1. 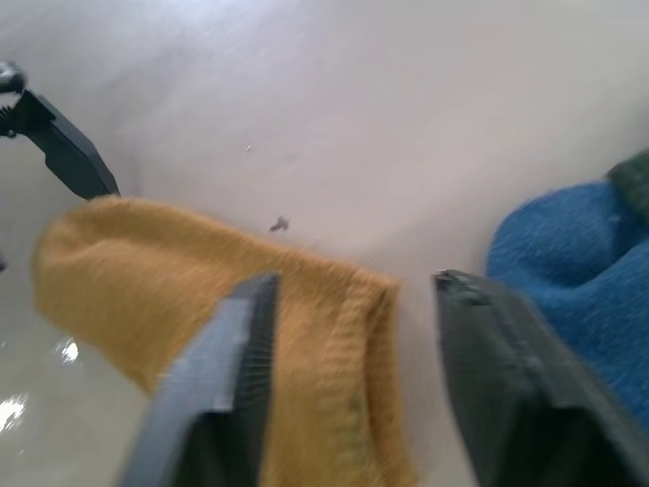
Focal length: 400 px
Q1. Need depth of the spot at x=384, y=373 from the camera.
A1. 13.1 centimeters

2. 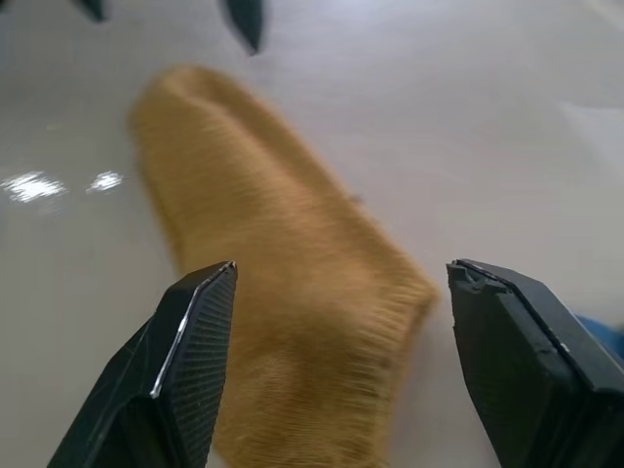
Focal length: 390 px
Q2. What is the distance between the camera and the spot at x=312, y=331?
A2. 11.0 centimeters

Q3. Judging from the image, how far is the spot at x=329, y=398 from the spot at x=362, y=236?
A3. 6.2 centimeters

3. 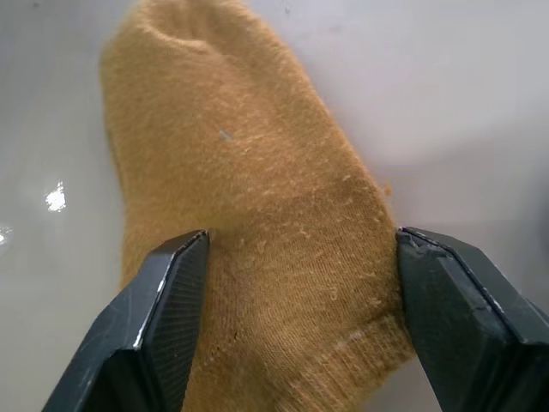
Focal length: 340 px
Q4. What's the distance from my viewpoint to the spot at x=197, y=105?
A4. 10.9 centimeters

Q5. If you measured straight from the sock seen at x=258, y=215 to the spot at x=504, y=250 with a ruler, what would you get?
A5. 7.1 centimeters

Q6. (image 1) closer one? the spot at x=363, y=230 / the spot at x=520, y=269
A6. the spot at x=520, y=269

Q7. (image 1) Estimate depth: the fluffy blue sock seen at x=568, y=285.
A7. 12.7 centimeters

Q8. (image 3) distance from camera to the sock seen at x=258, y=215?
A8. 9.8 centimeters

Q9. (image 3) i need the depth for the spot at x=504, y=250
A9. 9.5 centimeters

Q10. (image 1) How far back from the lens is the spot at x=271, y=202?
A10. 18.8 centimeters

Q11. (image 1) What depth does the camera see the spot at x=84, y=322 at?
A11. 17.1 centimeters

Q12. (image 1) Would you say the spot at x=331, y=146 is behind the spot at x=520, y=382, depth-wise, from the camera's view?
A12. yes

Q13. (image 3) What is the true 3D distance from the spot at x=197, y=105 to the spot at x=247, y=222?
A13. 4.2 centimeters

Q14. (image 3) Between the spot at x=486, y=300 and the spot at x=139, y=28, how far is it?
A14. 12.9 centimeters

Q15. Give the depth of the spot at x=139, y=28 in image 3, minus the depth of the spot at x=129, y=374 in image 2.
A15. 5.5 centimeters

